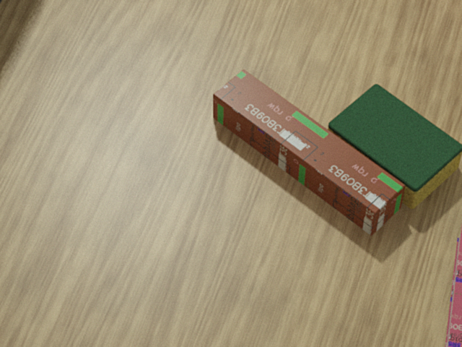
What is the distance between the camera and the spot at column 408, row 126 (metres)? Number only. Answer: 1.3
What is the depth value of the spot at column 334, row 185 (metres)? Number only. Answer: 1.3
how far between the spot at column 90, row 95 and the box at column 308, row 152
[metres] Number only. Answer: 0.2
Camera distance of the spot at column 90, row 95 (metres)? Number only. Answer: 1.4
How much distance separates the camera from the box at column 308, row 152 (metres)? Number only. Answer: 1.3
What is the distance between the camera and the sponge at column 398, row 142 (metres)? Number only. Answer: 1.3
